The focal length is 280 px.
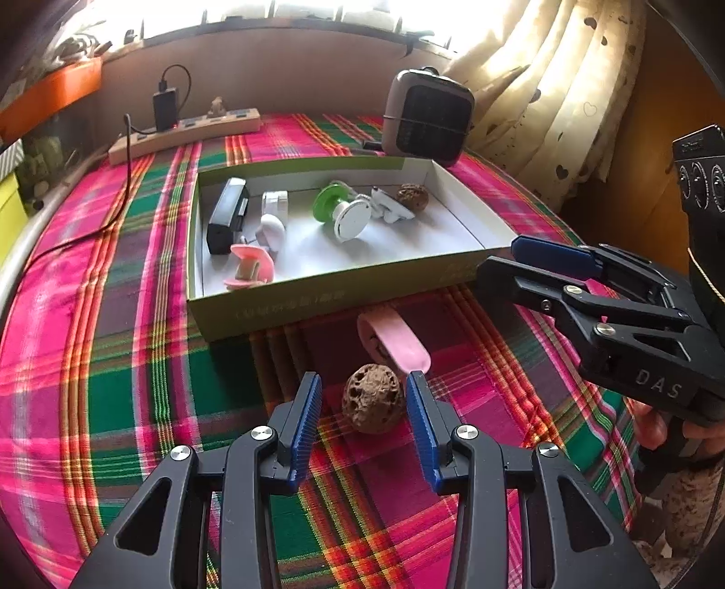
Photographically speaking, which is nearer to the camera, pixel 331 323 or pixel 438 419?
pixel 438 419

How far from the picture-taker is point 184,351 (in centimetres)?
13.1

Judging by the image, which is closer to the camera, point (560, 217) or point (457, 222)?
point (457, 222)

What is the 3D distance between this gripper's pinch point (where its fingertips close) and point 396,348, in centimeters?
2.3

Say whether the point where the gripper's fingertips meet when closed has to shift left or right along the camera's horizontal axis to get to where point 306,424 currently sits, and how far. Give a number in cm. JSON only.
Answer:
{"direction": "left", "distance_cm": 1.9}

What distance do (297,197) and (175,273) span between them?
12.6cm

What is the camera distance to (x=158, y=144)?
278 mm

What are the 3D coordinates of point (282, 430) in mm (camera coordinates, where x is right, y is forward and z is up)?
(-25, 80, -39)

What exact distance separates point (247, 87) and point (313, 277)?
544mm

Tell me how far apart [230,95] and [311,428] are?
2.004 ft

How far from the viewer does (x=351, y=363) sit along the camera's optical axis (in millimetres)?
149

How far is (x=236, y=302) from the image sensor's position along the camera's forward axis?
0.401ft

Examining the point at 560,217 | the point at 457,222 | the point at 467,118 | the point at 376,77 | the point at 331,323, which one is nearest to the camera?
the point at 331,323

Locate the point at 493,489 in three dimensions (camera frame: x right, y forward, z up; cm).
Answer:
(3.2, 5.3, -4.4)

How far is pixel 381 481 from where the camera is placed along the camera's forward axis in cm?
11.3

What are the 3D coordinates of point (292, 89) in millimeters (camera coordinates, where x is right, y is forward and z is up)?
(-145, 435, 451)

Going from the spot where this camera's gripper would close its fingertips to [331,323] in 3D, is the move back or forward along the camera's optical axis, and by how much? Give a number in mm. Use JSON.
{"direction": "forward", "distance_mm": 31}

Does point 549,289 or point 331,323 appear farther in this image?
point 331,323

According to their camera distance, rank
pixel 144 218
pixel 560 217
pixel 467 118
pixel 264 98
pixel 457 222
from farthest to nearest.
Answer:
pixel 560 217, pixel 264 98, pixel 467 118, pixel 457 222, pixel 144 218

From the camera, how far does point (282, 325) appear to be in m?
0.154

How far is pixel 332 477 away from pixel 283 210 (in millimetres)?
172

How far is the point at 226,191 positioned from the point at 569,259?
0.236 m

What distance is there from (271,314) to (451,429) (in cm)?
10.2

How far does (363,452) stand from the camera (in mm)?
121

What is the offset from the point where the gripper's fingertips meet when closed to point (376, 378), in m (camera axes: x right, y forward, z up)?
(0.006, -0.012, 0.004)

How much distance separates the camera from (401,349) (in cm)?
13.3

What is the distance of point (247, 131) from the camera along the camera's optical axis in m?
0.339
